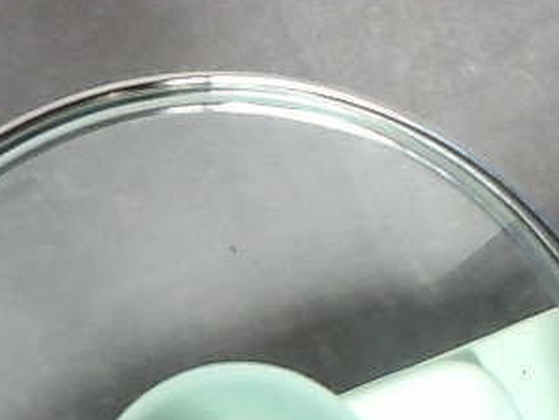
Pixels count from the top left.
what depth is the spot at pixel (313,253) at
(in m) 0.413 metres.
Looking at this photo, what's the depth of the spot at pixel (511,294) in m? 0.419 metres.
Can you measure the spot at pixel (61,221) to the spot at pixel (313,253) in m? 0.121 metres.
